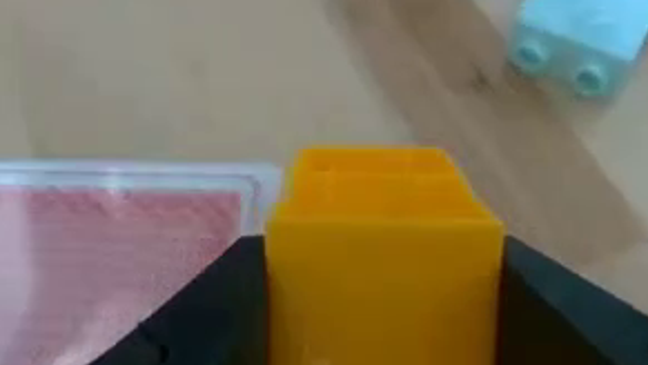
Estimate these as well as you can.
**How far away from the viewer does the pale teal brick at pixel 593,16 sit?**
roughly 0.189 m

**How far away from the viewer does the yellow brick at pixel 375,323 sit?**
roughly 0.093 m

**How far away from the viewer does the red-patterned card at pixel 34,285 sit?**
roughly 0.150 m

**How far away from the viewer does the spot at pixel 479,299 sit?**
roughly 0.092 m

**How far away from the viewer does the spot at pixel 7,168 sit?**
roughly 0.166 m

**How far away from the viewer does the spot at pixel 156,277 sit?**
roughly 0.149 m

